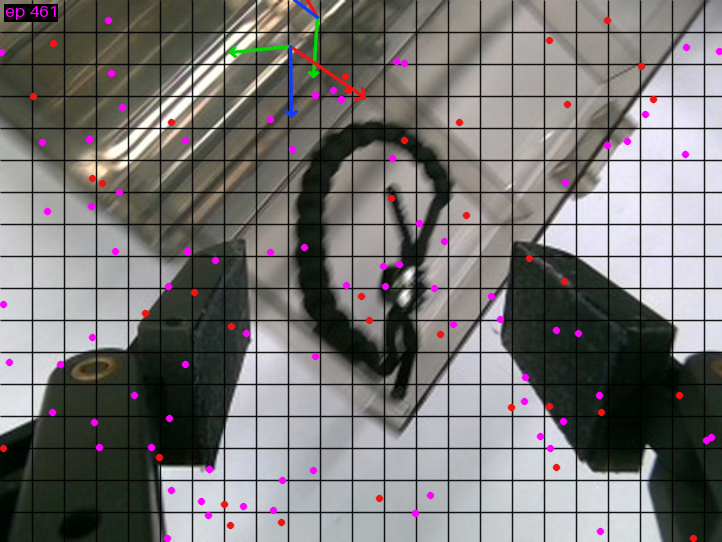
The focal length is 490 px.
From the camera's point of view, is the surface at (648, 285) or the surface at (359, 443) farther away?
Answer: surface at (648, 285)
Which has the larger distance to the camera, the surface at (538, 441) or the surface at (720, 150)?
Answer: surface at (720, 150)
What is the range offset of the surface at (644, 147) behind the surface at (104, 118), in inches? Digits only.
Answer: 3
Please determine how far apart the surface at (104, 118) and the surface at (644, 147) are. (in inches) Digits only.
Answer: 11
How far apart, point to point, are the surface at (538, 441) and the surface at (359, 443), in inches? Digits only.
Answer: 3
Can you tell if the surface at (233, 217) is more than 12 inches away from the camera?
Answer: No.
